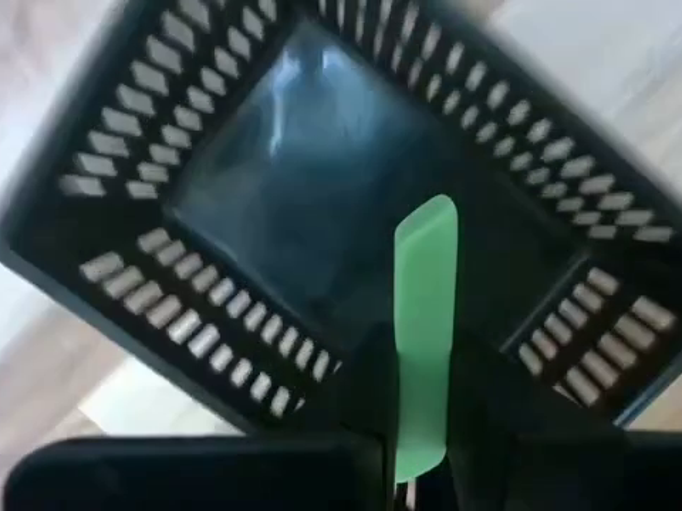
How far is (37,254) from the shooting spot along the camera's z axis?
118 millimetres

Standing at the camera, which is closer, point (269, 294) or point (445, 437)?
point (445, 437)

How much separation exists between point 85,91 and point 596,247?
0.509 ft

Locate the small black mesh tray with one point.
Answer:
[216,213]

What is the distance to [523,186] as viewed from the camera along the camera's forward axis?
0.152 meters

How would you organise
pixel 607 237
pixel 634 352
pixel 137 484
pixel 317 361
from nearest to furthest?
pixel 137 484 → pixel 634 352 → pixel 607 237 → pixel 317 361

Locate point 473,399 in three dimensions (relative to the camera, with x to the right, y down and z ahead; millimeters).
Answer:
(22, 24, 74)

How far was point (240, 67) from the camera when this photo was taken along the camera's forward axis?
0.150 meters

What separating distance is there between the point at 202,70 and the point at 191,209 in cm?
5.0

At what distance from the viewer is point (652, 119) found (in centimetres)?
14.9

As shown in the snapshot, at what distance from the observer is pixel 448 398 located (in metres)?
0.089

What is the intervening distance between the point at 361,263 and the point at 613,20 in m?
0.117

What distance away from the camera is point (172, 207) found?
0.541ft

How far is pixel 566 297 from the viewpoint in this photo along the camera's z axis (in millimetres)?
157

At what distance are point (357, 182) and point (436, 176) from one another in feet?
0.090

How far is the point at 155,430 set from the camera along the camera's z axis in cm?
18.9

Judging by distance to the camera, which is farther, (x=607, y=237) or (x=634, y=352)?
(x=607, y=237)

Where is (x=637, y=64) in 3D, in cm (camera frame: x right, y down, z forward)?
(10.0, -6.4, 14.7)
